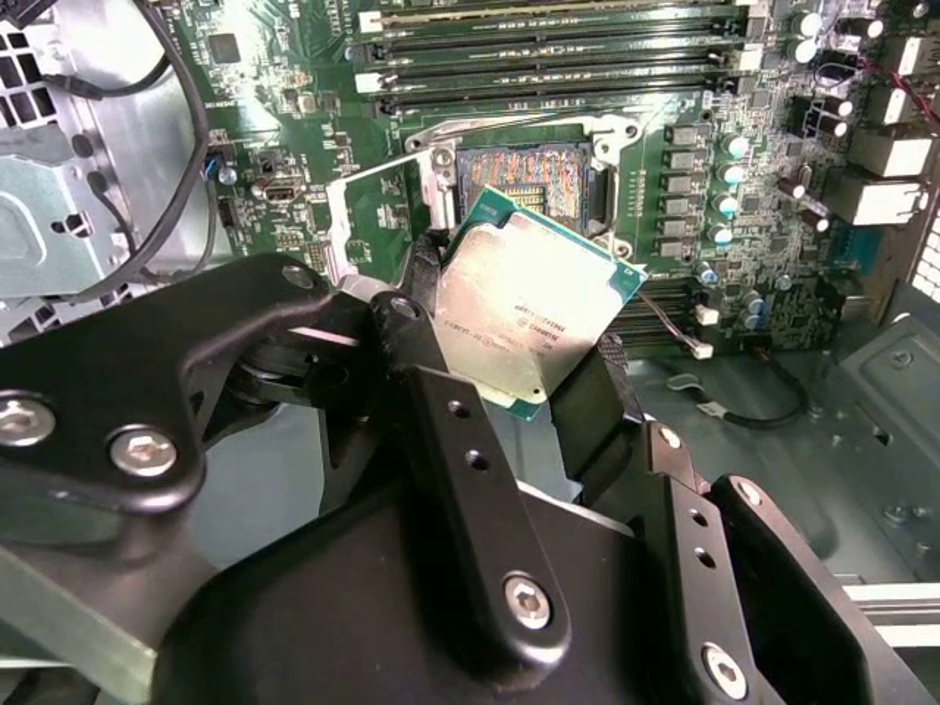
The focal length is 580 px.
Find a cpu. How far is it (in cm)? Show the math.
Position in the image: (538, 309)
Edge pixels: (442, 262), (589, 348)
Apparent size = sqrt((589 - 442)^2 + (348 - 262)^2) = 170 px
Actual size ≈ 4.2 cm
Distance from the camera = focal length * actual size / apparent size = 580 * 4.2 / 170 = 14.3 cm
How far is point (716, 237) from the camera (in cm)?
26.8
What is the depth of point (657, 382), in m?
0.304
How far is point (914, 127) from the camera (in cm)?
22.8
